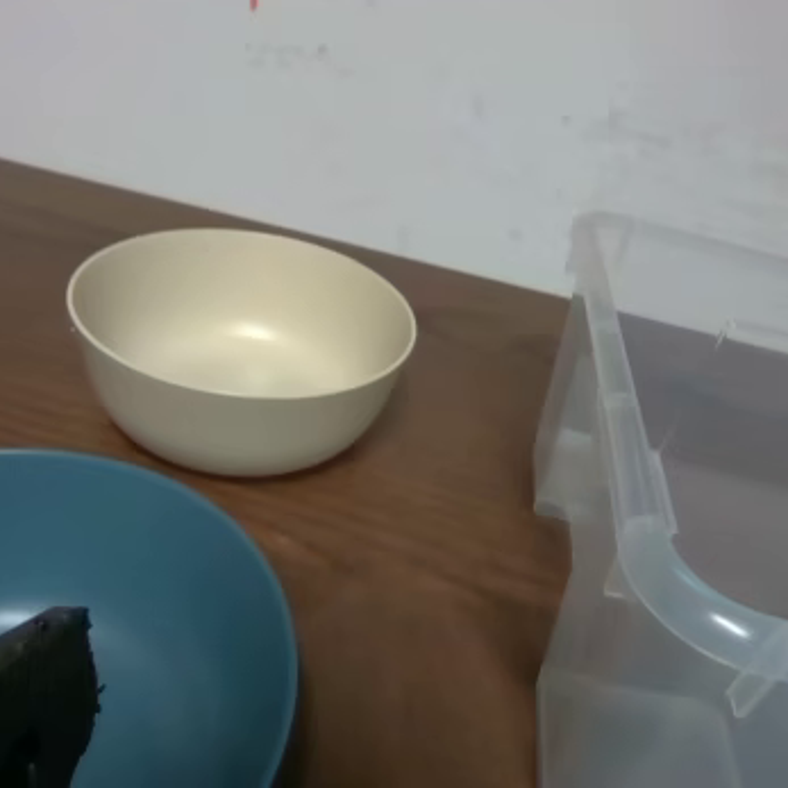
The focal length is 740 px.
### How far from the camera would you say the cream bowl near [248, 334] is? (Unit: mm) A rough figure will do. Return JSON.
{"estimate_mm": 439}

### How much lateral travel brings the tool tip in line with the cream bowl? (Unit: mm) A rough figure will do. Return JSON. Use signs: + is right.
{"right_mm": -109}

